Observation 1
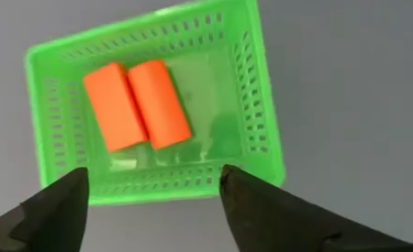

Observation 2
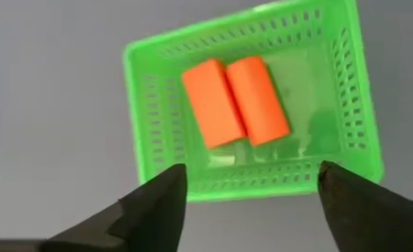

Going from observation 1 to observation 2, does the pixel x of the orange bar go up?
yes
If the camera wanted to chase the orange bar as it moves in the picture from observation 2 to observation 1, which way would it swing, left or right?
left
